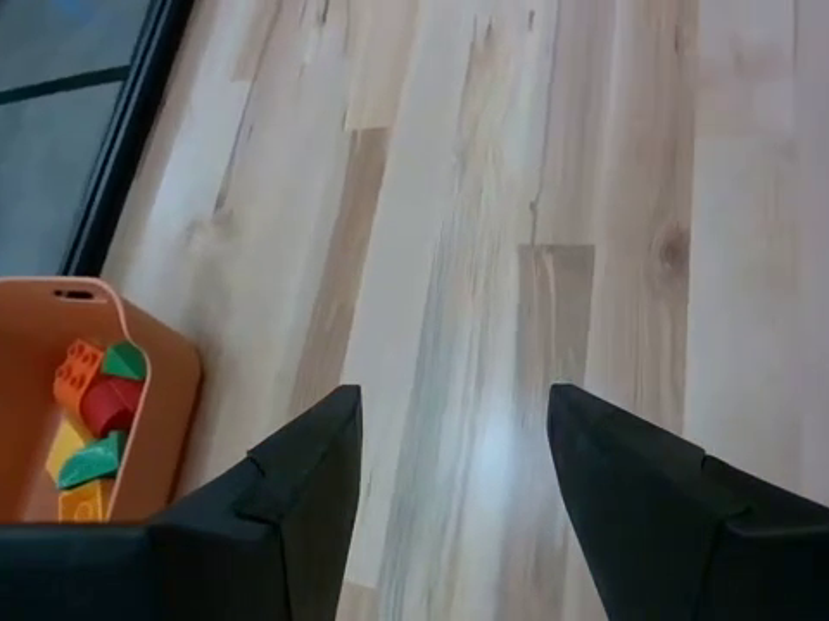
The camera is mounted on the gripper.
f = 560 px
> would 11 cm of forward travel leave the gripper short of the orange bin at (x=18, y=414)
Yes.
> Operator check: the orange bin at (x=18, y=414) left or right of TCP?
left
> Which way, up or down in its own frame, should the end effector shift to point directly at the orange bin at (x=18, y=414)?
Down.
